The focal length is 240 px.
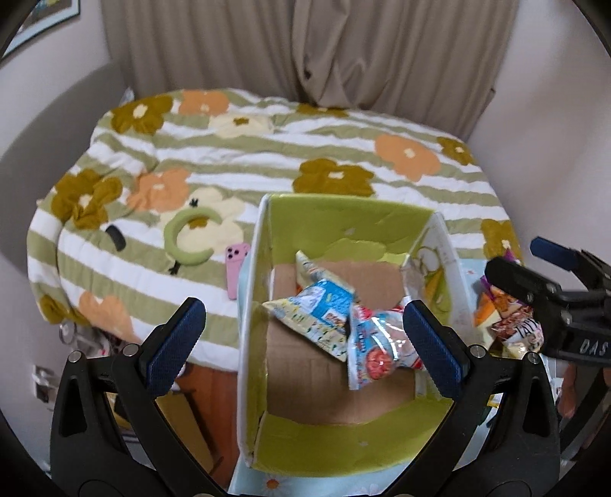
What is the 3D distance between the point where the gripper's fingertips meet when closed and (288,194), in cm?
18.2

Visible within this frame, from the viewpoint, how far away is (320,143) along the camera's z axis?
867 millimetres

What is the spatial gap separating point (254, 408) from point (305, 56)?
3.731ft

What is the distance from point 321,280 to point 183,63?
1113mm

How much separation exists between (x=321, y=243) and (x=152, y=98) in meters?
1.07

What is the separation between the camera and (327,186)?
29.28 inches

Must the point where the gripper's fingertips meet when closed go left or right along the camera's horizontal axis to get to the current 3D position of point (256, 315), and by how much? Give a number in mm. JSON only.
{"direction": "left", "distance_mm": 50}

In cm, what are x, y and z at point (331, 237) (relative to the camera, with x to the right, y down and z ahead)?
(4.0, 0.2, 35.0)

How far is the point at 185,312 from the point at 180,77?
3.840ft

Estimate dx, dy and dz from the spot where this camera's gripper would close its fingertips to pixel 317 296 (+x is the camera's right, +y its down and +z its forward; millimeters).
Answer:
(15, 34, 131)

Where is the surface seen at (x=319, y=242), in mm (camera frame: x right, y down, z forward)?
(22, 11, 353)

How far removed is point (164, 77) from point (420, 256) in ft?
4.03

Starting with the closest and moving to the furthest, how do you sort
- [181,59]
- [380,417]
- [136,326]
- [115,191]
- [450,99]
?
[380,417] → [136,326] → [115,191] → [181,59] → [450,99]

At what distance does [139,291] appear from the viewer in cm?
51.1

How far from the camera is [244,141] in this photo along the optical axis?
82.4 cm

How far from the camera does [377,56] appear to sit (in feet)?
2.73

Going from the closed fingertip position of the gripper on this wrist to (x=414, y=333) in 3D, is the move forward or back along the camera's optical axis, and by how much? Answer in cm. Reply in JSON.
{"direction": "back", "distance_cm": 3.4}

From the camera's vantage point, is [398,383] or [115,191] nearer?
[398,383]

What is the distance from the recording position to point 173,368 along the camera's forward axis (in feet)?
0.24

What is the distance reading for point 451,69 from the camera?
2.725 feet

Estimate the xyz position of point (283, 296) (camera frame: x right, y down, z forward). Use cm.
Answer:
(-3.1, 8.9, 33.9)

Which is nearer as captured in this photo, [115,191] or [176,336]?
[176,336]

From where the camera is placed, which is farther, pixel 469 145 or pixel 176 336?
pixel 469 145

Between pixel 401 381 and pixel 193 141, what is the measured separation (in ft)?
3.19

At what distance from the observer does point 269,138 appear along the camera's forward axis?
33.42 inches

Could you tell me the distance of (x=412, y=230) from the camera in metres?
0.34

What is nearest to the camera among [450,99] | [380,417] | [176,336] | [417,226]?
[176,336]
